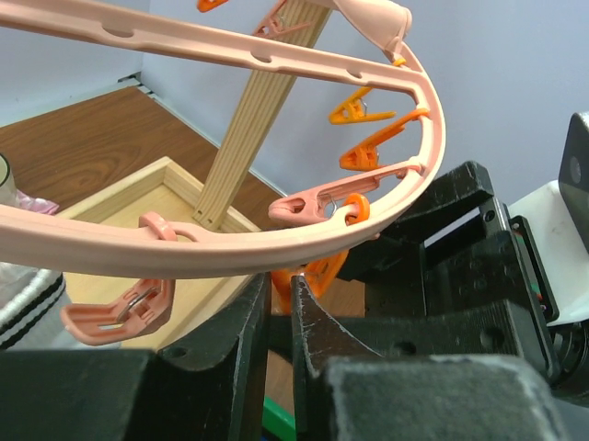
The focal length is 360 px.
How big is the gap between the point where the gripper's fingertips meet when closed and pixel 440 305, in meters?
0.075

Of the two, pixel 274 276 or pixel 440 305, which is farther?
pixel 440 305

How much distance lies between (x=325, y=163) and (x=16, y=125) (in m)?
0.529

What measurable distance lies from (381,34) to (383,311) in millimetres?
193

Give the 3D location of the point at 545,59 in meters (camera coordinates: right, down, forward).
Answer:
(0.331, -0.223, 0.480)

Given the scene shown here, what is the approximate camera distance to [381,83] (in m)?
0.220

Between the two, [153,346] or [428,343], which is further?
[153,346]

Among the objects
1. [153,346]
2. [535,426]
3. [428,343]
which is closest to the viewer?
[535,426]

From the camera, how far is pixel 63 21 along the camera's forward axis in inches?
4.99

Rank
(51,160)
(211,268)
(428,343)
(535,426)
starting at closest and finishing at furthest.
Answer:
(535,426), (211,268), (428,343), (51,160)

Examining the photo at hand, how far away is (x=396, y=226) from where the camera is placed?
0.178 meters

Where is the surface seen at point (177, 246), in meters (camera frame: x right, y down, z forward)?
(-0.032, 0.006, 0.093)

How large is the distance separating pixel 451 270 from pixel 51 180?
589 mm

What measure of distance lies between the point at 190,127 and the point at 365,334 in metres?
0.700

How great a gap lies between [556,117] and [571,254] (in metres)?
0.481

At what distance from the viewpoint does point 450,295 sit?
162 millimetres

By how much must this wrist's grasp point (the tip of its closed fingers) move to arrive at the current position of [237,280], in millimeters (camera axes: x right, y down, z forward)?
(-83, 60, 378)

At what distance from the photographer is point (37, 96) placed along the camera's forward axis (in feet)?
2.038

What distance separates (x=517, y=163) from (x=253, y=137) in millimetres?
417

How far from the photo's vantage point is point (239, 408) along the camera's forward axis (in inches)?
3.04

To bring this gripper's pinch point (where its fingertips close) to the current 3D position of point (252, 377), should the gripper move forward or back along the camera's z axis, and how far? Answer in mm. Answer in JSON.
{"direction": "back", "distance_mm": 52}

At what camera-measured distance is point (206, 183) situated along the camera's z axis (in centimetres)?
53.5

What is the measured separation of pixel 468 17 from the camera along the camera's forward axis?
49.2 centimetres

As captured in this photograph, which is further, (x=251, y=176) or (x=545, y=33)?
(x=251, y=176)

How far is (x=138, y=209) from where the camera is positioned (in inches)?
22.19

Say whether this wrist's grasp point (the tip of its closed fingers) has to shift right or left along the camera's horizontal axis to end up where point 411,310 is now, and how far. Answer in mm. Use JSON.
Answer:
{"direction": "right", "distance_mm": 63}

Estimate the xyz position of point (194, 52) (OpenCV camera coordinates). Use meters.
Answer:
(-0.045, -0.073, 0.153)
